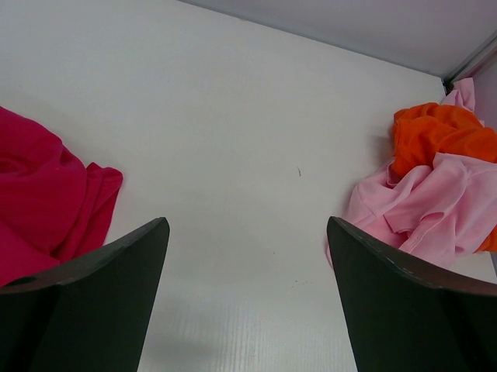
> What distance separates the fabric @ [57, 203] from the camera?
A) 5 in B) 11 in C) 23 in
B
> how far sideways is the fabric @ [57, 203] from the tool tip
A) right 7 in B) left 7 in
B
